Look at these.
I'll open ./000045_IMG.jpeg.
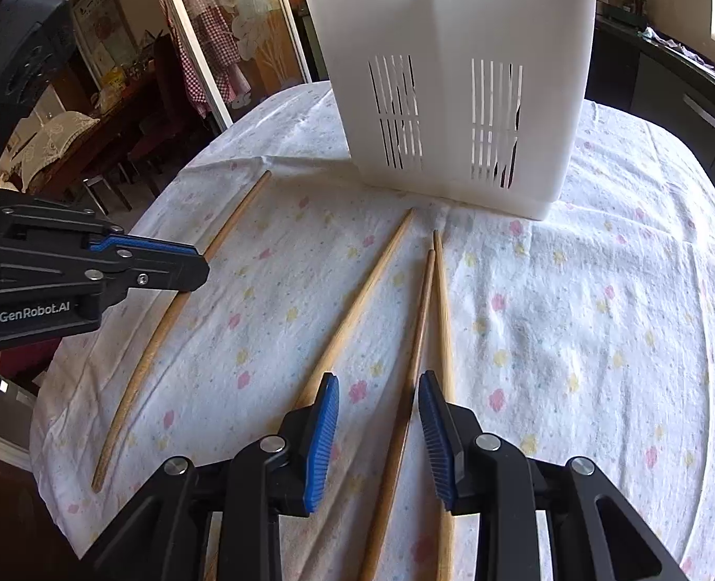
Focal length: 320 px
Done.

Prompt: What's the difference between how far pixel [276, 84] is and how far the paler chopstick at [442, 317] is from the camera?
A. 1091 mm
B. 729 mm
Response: A. 1091 mm

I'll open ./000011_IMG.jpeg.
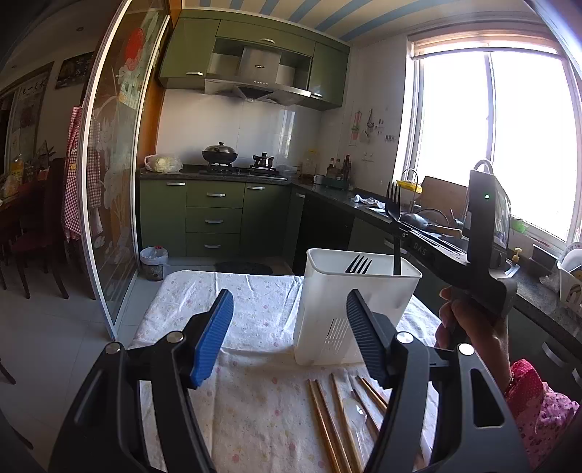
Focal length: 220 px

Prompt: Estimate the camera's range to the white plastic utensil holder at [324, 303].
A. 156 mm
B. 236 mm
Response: B. 236 mm

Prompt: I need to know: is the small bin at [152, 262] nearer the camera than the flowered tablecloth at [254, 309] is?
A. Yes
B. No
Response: B. No

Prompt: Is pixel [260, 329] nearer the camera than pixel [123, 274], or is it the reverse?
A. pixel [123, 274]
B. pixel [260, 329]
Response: B. pixel [260, 329]

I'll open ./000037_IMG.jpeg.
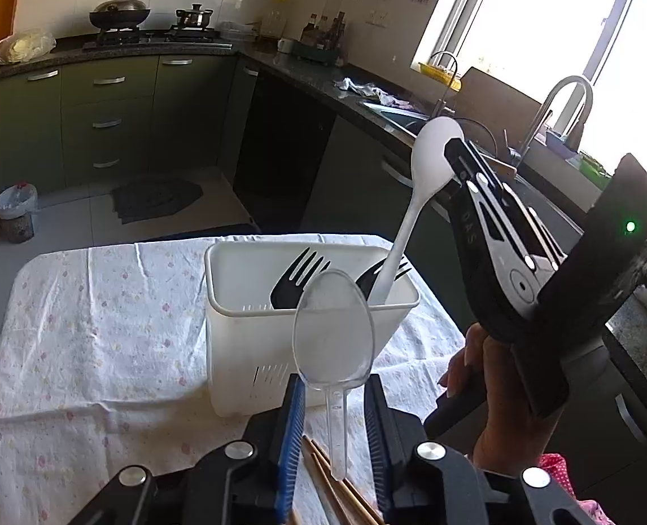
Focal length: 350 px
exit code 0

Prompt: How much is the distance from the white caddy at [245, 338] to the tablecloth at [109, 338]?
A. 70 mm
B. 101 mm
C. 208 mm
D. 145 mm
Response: C. 208 mm

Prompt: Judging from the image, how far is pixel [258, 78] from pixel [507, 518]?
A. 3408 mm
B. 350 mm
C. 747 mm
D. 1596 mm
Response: D. 1596 mm

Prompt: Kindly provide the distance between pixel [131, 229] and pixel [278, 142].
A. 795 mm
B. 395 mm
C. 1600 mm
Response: A. 795 mm

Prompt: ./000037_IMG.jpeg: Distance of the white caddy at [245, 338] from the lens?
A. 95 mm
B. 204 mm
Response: B. 204 mm

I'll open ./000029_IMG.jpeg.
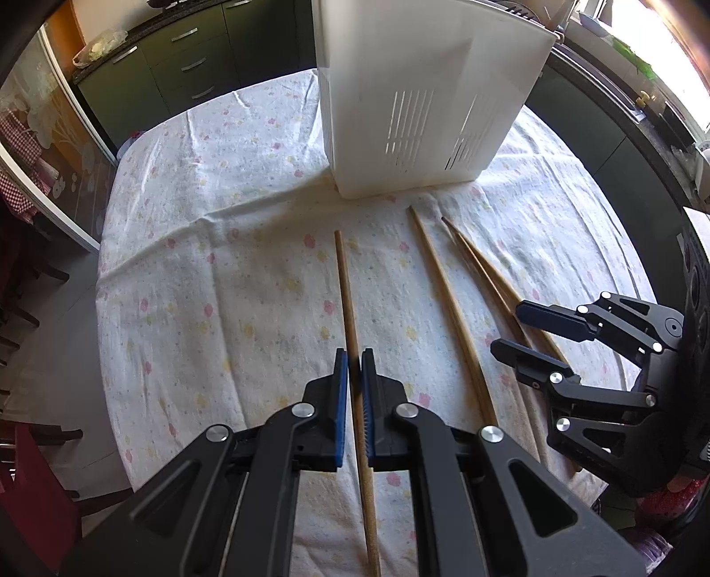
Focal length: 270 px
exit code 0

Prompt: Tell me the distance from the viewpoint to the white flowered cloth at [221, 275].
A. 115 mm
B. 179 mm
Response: B. 179 mm

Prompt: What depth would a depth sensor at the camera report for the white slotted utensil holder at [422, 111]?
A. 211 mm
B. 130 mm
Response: B. 130 mm

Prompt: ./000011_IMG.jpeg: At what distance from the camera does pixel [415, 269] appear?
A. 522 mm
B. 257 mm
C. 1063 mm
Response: B. 257 mm

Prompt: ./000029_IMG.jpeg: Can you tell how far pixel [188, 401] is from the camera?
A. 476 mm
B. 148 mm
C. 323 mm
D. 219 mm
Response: B. 148 mm

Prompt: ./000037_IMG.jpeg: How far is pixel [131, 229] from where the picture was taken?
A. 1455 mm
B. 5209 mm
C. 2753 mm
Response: A. 1455 mm

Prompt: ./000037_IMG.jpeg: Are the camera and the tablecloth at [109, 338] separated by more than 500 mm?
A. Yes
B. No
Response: B. No

